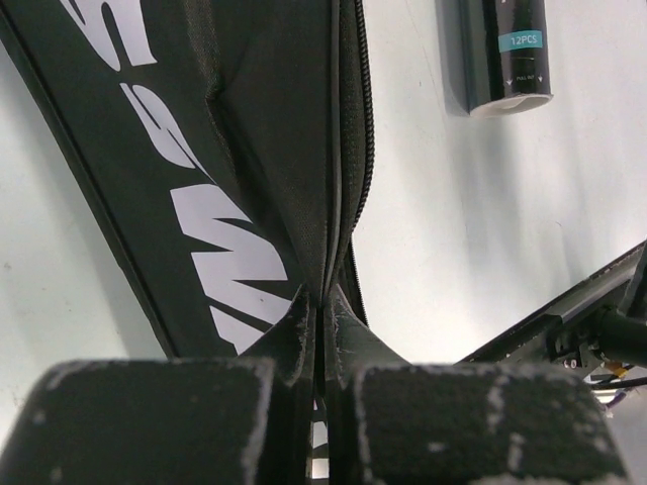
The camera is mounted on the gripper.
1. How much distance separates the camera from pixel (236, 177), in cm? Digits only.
18.1
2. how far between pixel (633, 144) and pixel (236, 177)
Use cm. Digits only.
57.3
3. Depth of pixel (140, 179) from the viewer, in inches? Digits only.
8.8
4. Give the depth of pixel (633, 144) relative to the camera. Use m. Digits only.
0.521
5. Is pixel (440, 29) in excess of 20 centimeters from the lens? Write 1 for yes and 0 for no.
1
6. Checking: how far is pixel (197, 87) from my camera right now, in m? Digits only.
0.184
